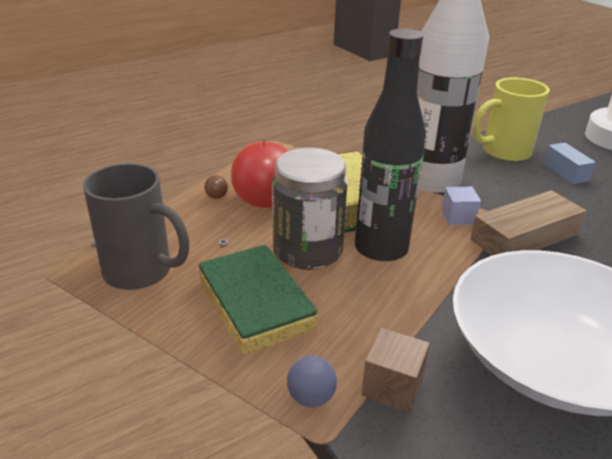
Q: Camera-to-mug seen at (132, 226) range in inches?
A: About 21.7 inches.
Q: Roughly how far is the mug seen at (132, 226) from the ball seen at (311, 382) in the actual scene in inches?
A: About 8.8 inches.
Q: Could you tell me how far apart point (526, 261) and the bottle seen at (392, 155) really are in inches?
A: About 6.5 inches.
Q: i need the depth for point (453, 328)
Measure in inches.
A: About 22.0 inches.
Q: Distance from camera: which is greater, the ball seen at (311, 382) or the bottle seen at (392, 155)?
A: The bottle.
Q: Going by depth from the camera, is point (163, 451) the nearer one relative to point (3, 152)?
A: Yes.
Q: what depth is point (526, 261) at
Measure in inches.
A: About 22.9 inches.
